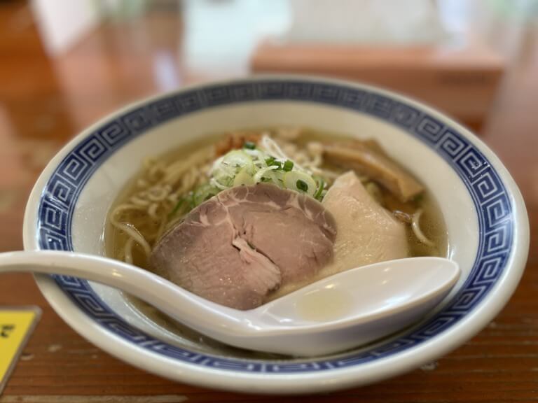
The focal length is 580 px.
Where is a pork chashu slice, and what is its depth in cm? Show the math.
Position in the image: (246, 245)
Edge pixels: (151, 266), (335, 225)
Apparent span = sqrt((335 - 151)^2 + (266 - 225)^2) = 189 px
Actual span: about 8.2 cm
Distance = focal length * actual span / apparent span = 580 * 8.2 / 189 = 25.2 cm
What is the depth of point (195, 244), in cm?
25.5
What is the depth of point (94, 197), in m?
0.272
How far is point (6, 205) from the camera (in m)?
0.330
